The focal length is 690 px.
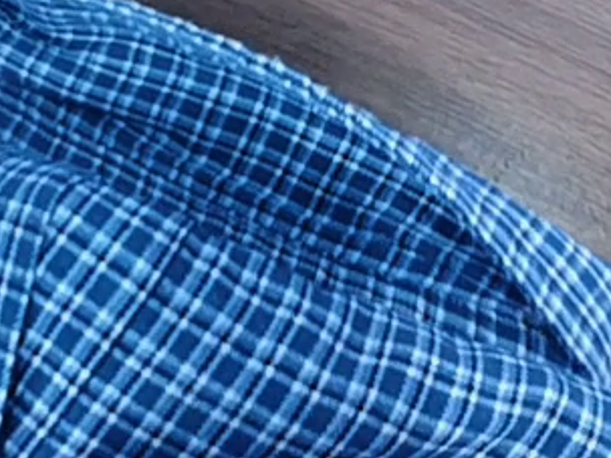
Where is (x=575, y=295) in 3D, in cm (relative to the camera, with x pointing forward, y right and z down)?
(11.5, 4.8, 1.3)

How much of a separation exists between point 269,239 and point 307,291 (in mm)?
31

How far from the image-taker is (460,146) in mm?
137

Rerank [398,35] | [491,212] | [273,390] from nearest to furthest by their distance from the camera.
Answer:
[273,390] < [491,212] < [398,35]

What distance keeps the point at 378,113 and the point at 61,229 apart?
0.231 feet

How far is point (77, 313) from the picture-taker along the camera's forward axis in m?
0.096

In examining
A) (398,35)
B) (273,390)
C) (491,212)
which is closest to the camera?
(273,390)

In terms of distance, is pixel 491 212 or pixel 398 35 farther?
pixel 398 35

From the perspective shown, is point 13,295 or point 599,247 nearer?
point 13,295

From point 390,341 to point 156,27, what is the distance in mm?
71

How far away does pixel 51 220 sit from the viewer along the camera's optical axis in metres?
0.097

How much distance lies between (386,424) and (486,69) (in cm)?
7.7

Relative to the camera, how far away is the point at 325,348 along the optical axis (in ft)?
0.320

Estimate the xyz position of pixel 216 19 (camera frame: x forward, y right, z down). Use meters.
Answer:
(0.144, -0.019, -0.046)

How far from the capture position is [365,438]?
3.88 inches

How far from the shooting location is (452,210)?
11.8cm

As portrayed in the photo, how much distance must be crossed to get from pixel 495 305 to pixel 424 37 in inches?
2.28

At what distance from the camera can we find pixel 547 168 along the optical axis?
13.5cm

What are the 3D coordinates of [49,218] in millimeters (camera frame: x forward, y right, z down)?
(97, -38, -1)

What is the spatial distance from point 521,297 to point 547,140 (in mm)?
37

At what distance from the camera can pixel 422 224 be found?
4.83 inches

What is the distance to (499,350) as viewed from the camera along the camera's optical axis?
107 mm

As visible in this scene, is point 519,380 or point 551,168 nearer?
point 519,380
